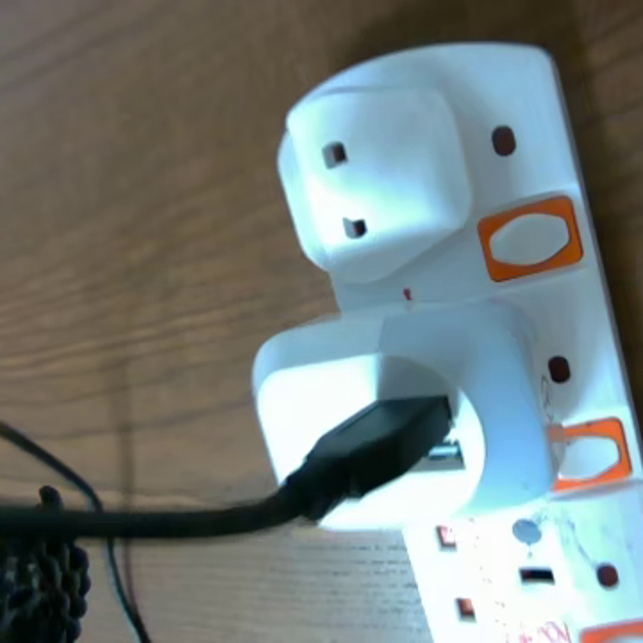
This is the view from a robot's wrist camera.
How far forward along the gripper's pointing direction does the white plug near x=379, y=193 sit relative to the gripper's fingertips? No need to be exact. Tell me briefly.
Still 3 inches.

